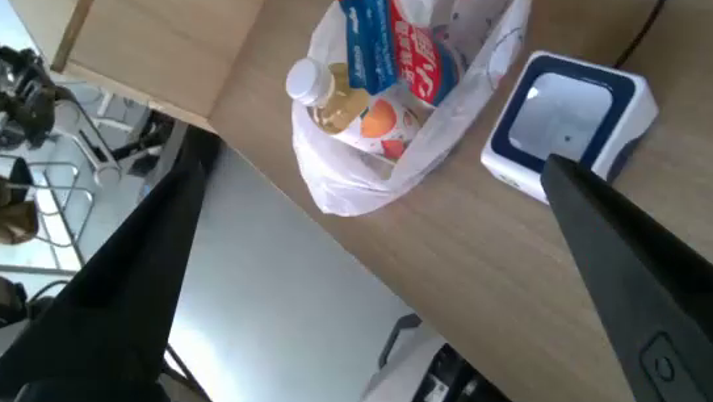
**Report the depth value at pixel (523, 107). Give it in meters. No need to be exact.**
Looks like 0.37 m.

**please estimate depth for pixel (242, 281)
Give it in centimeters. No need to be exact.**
Roughly 171 cm from the viewpoint.

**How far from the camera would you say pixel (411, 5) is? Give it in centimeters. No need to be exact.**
About 50 cm from the camera.

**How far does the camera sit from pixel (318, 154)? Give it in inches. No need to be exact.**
About 18 in from the camera.

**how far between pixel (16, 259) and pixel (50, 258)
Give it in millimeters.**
Roughly 175 mm in a straight line.

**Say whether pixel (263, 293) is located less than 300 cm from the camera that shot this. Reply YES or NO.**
YES

